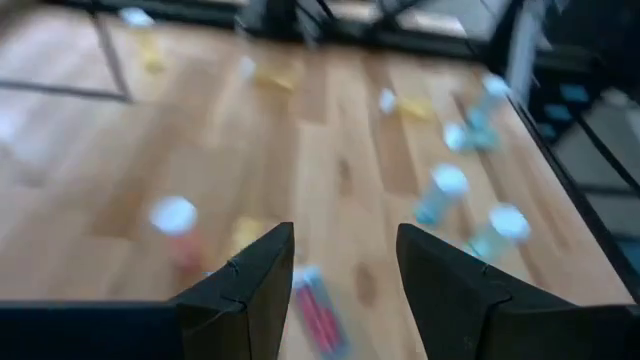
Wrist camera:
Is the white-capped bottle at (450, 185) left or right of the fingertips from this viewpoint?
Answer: right
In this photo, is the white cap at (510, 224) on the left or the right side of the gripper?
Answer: right
